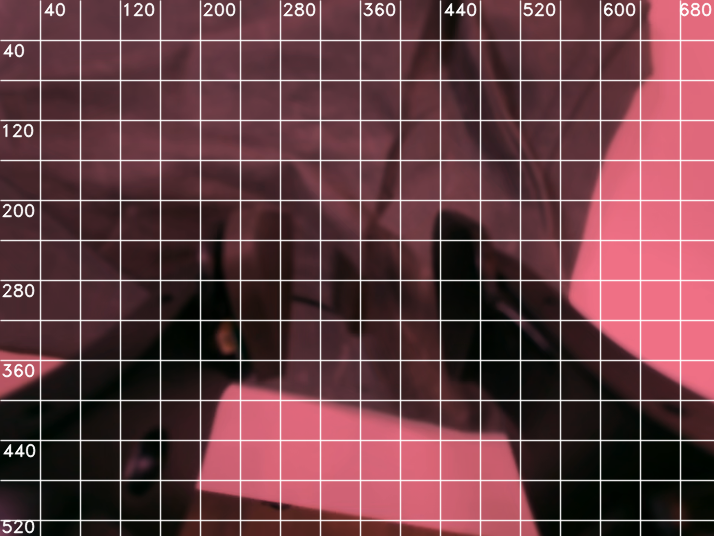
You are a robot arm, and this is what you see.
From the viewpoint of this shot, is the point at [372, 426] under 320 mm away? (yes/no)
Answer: Yes
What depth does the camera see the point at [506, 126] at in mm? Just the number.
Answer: 134
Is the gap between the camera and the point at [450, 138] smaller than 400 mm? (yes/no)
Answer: Yes
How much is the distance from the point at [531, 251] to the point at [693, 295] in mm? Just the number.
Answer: 75
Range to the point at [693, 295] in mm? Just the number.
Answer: 155
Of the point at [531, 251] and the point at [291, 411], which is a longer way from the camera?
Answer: point at [291, 411]
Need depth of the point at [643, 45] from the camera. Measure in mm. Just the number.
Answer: 143
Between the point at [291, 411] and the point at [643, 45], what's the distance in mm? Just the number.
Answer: 197
